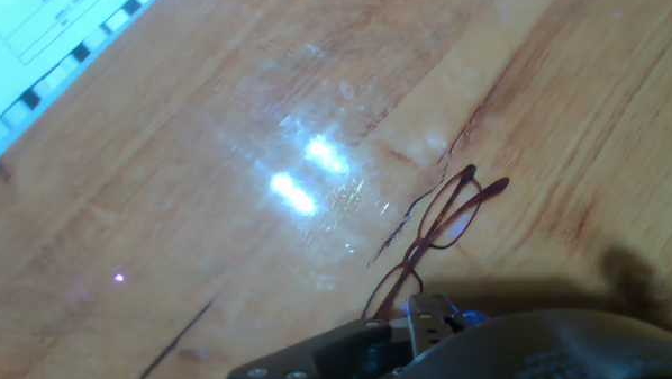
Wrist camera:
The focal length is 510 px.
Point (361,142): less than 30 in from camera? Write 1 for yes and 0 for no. 1
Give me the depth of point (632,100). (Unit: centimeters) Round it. Approx. 32 cm
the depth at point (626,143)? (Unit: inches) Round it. Approx. 13 in
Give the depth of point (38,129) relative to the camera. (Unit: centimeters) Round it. Approx. 34 cm
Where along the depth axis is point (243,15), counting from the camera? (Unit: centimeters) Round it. Approx. 34 cm
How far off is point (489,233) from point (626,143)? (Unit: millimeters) Approx. 104 mm
